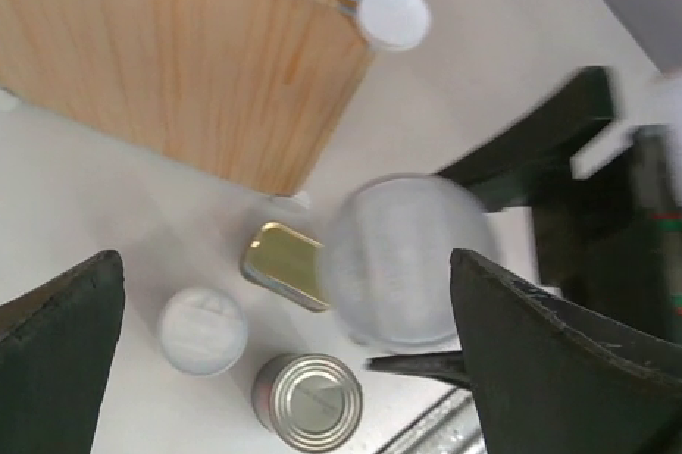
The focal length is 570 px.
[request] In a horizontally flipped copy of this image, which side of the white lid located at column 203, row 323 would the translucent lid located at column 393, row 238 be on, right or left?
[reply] left
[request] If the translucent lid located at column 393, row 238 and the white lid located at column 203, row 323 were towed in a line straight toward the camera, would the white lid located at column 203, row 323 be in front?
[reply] no
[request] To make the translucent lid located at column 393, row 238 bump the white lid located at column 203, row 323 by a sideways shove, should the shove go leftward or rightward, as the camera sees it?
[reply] leftward
